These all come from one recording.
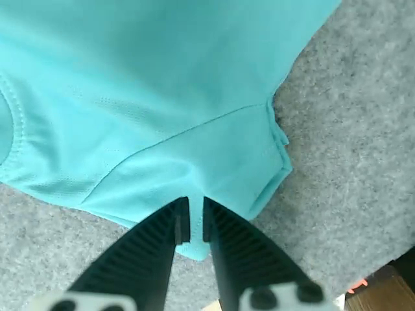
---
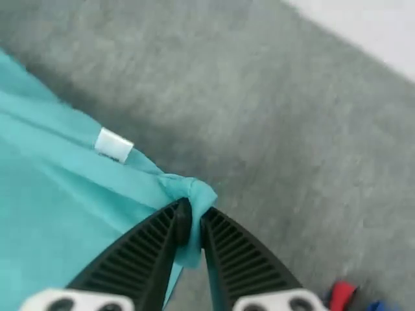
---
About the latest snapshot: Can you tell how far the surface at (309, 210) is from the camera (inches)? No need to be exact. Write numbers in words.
Ten inches.
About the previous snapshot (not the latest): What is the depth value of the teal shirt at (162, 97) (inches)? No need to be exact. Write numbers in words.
Seven inches.
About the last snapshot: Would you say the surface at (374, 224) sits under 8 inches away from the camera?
Nope.
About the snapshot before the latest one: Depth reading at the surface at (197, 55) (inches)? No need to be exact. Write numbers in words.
Six inches.
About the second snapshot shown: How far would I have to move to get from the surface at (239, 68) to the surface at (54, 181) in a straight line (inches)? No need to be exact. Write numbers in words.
Seven inches.
